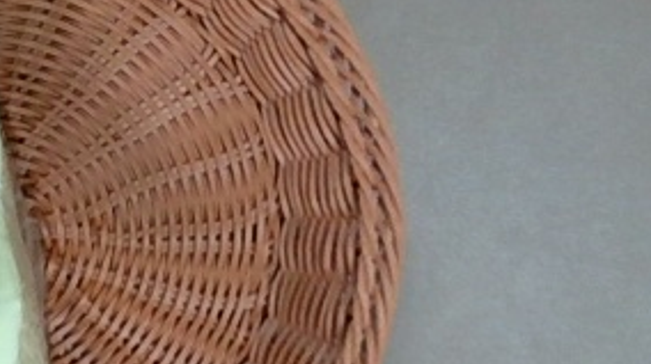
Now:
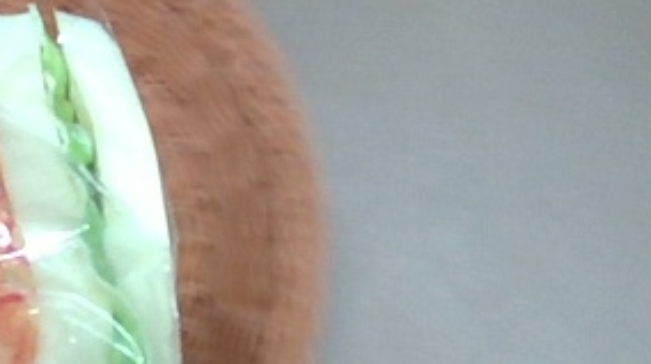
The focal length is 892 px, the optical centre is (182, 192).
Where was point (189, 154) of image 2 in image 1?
[266, 164]
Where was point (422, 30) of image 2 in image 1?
[534, 57]
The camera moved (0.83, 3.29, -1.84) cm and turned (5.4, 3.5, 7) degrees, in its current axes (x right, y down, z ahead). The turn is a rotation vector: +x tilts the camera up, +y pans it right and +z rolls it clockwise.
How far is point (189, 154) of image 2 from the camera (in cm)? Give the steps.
Same point in image 1: (266, 164)
Lens distortion: small
With the camera's turn undone = (266, 164) rotated by (-5.4, -3.5, -7) degrees = (213, 241)
Parallax in y = 241 - 154 = 87 px
Pixels from centre = 241 - 192 = 49 px
Depth = (focal length * move down - pixels from centre * move ahead) / parallax = (892 * 3.29 - 49 * (-1.84)) / 87 = (2934.68 - (-90.16)) / 87 = 3024.84 / 87 = 34.8 cm
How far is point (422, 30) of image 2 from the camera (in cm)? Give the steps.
Same point in image 1: (534, 57)
Lens distortion: small
With the camera's turn undone = (534, 57) rotated by (-5.4, -3.5, -7) degrees = (456, 107)
Parallax in y = 107 - 30 = 77 px
Pixels from centre = 107 - 192 = -85 px
Depth = (focal length * move down - pixels from centre * move ahead) / parallax = (892 * 3.29 - (-85) * (-1.84)) / 77 = (2934.68 - 156.4) / 77 = 2778.28 / 77 = 36.1 cm
